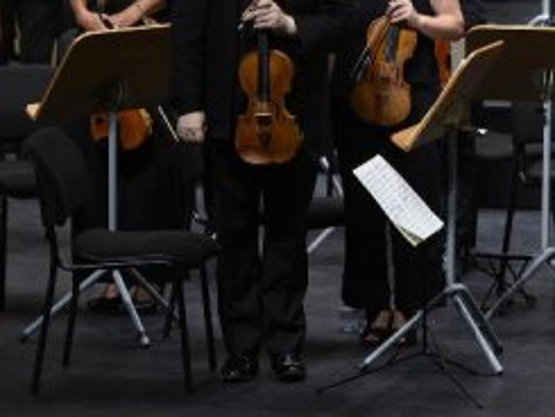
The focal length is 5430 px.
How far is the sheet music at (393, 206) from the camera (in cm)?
1353.9
